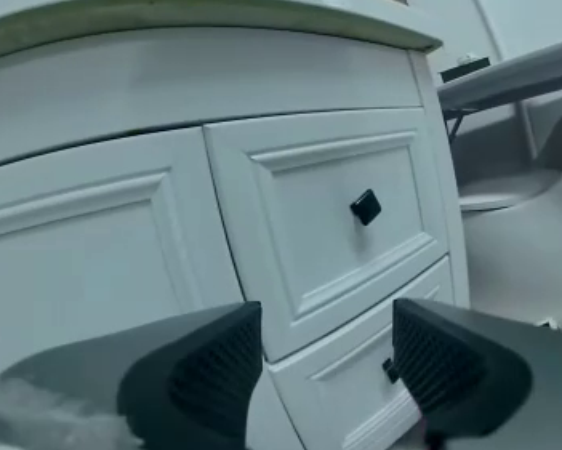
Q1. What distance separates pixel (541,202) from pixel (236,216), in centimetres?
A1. 64.9

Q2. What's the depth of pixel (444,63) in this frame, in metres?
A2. 0.845

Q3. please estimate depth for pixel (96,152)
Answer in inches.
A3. 6.2

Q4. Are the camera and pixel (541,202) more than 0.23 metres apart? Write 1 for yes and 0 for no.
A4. 1

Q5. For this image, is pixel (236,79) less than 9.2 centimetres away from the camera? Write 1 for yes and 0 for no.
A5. 0

